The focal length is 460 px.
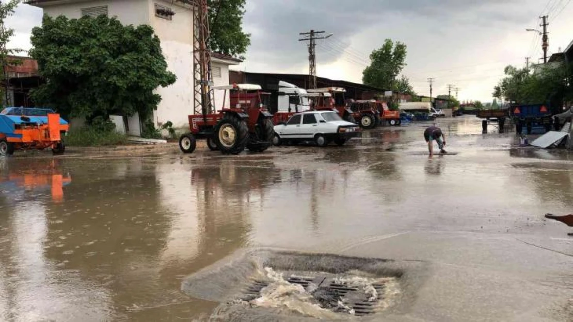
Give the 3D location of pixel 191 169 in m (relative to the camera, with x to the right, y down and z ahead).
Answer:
(-2.75, 0.25, 13.43)

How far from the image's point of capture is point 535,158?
559 inches

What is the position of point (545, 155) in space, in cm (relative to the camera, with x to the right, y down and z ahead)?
(849, -17, 1514)

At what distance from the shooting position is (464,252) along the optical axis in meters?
5.10

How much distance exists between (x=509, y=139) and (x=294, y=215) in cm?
1954

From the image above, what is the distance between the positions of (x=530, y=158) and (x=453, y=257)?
11113 millimetres

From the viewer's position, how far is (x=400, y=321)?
3.47 m

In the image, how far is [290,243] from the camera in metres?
5.57

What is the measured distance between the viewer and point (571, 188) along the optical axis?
8898 mm

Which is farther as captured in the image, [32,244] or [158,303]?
[32,244]

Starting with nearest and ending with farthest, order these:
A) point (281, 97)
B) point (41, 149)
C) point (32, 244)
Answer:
point (32, 244), point (41, 149), point (281, 97)

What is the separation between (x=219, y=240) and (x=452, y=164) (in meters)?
9.32

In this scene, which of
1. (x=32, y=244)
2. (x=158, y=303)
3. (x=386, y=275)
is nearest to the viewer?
(x=158, y=303)

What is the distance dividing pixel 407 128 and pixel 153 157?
28283 millimetres

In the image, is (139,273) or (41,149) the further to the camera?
(41,149)

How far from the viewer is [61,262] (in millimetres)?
5027

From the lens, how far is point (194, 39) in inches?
975

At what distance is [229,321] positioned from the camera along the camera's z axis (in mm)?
3592

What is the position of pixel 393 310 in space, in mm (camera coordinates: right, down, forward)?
(869, 1215, 3754)

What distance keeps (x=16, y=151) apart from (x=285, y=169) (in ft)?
48.0

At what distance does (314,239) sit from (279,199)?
2777 millimetres

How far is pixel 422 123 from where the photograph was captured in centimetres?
5419

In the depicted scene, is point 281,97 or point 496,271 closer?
point 496,271
